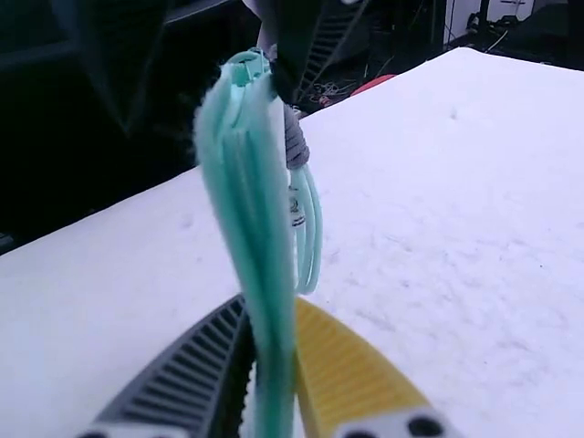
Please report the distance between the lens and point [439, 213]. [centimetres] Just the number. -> 40.3
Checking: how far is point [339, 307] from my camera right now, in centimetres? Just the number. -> 33.2
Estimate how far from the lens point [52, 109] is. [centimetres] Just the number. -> 52.8
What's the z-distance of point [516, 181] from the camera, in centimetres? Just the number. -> 42.5
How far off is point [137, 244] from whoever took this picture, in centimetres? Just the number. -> 43.7
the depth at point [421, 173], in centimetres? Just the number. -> 46.1
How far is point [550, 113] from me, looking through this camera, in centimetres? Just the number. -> 51.9
